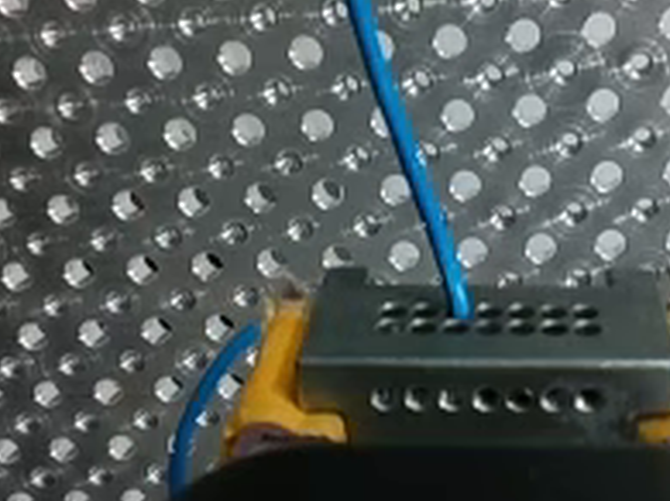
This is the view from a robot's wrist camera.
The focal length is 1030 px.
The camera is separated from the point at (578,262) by 28.9 centimetres.
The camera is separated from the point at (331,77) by 28.7 centimetres.
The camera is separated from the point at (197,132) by 30.2 centimetres.
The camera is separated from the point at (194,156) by 30.4 centimetres.
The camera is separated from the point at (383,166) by 29.3 centimetres.
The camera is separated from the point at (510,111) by 27.9 centimetres.
